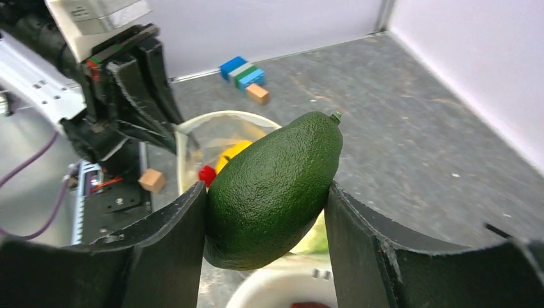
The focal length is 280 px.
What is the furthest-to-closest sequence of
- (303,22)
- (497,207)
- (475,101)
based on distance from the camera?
(303,22), (475,101), (497,207)

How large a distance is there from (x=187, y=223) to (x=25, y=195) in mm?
595

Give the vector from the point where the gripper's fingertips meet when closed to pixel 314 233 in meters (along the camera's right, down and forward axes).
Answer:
(0.048, 0.065, 0.141)

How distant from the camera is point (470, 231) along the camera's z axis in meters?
0.45

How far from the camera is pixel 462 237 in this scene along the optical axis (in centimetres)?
44.6

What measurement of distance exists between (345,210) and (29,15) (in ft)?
0.98

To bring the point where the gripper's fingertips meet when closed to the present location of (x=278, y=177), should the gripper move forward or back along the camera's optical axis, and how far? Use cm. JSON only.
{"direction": "back", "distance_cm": 2.7}

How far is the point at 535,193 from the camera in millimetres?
490

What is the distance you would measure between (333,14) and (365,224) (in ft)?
2.72

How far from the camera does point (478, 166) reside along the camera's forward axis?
0.53 metres

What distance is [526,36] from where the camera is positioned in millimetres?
502

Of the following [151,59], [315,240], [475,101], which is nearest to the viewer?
[151,59]

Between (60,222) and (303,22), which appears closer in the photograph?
(60,222)

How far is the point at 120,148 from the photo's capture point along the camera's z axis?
19.15 inches

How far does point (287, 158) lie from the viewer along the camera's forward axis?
0.13 meters

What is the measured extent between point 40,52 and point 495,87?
0.76 metres

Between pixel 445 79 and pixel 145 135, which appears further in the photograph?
pixel 445 79

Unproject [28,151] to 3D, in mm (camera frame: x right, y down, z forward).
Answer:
(-508, -8, 577)

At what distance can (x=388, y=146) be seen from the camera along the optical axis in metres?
0.56

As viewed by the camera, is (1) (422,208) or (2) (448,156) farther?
(2) (448,156)

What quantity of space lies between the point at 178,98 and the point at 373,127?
45.0 centimetres

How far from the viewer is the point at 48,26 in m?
0.24

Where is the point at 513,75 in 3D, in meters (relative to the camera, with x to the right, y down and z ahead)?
(0.475, -0.156, 0.538)

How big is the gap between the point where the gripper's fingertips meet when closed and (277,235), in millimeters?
34

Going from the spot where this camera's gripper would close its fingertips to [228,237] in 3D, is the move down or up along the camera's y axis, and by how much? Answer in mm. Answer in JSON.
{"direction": "down", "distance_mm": 20}

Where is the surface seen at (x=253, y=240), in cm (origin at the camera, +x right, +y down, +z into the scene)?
(-0.8, 3.7, 12.0)

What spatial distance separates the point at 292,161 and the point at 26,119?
0.77 metres
